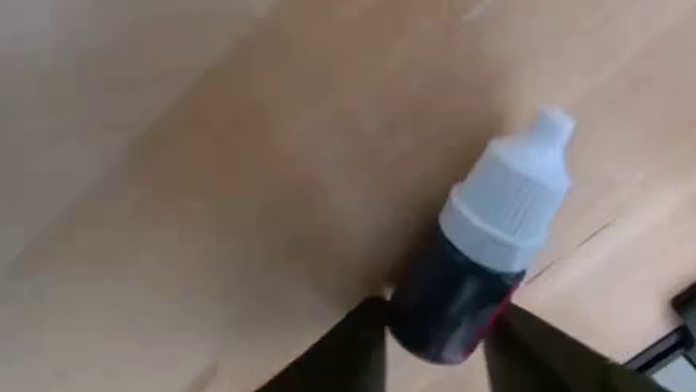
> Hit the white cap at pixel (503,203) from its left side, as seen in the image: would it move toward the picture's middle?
No.
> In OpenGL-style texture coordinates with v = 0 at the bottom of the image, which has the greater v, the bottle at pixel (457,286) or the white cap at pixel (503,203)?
The white cap.
